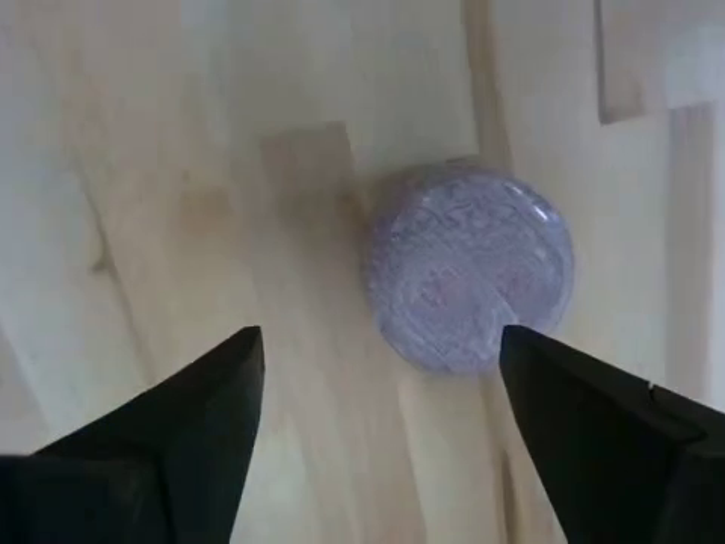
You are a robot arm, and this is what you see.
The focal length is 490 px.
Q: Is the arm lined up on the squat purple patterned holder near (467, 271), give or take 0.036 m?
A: Yes
